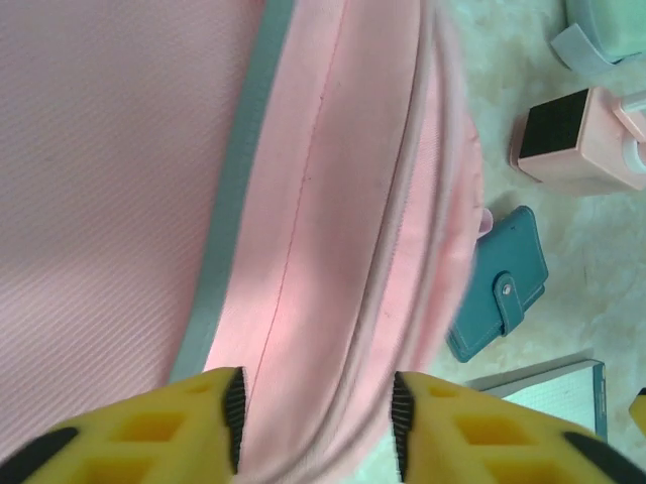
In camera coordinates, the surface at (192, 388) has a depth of 0.08 m.
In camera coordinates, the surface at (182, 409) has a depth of 0.07 m.
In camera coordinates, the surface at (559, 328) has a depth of 0.35 m.
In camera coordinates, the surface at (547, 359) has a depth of 0.34 m.
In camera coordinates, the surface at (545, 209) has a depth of 0.34 m.
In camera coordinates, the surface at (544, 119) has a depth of 0.29 m.
